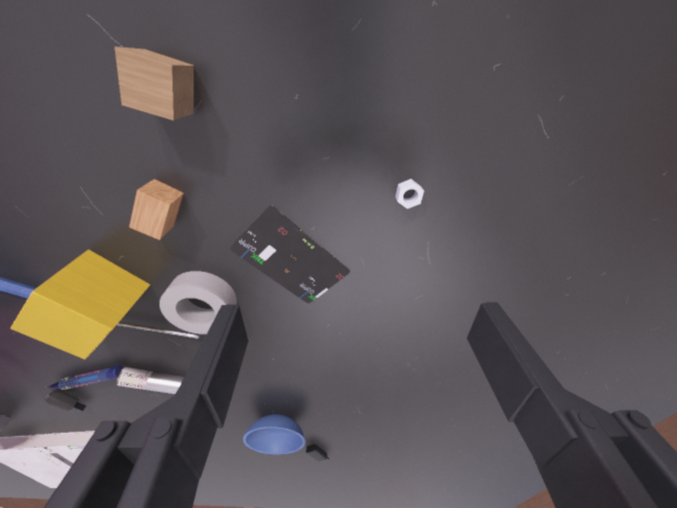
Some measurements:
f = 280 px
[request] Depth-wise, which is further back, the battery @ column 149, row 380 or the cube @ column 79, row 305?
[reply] The battery.
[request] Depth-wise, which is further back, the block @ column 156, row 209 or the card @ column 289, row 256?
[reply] The card.
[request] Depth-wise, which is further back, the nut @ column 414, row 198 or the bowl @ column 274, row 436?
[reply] The bowl.
